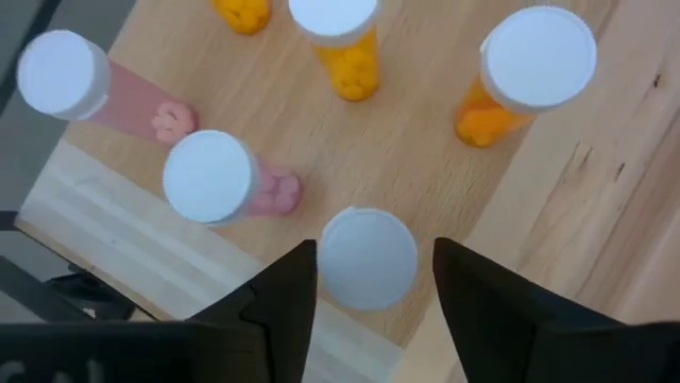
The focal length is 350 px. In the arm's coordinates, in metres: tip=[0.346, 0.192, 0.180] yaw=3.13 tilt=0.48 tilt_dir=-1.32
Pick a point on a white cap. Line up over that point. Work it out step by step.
White cap: at (65, 68)
Going straight down, the gripper lands at: (379, 249)
Error right in the image ≈ -0.094 m
Error up in the image ≈ 0.057 m
Image right, in the arm's axes = (cos(yaw), sin(yaw)) = (cos(3.13), sin(3.13)) = (-1.000, 0.012)
Image up, in the arm's axes = (-sin(yaw), cos(yaw)) = (-0.012, -1.000)
Move = error right × image right + error up × image up = -0.094 × (-1.000, 0.012) + 0.057 × (-0.012, -1.000) = (0.093, -0.058) m
New position = tip + move = (0.346, 0.192) + (0.093, -0.058) = (0.439, 0.134) m
Distance to move = √(0.093² + (-0.058)²) = 0.110 m
Lined up already (within 0.02 m)? 0.110 ≥ 0.02, so no
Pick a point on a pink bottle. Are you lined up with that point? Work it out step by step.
Pink bottle: at (223, 186)
Going straight down, the gripper lands at: (379, 249)
Error right in the image ≈ -0.039 m
Error up in the image ≈ 0.019 m
Image right, in the arm's axes = (cos(yaw), sin(yaw)) = (cos(3.13), sin(3.13)) = (-1.000, 0.012)
Image up, in the arm's axes = (-sin(yaw), cos(yaw)) = (-0.012, -1.000)
Move = error right × image right + error up × image up = -0.039 × (-1.000, 0.012) + 0.019 × (-0.012, -1.000) = (0.039, -0.019) m
New position = tip + move = (0.346, 0.192) + (0.039, -0.019) = (0.385, 0.173) m
Distance to move = √(0.039² + (-0.019)²) = 0.043 m
Lined up (within 0.02 m)? 0.043 ≥ 0.02, so no
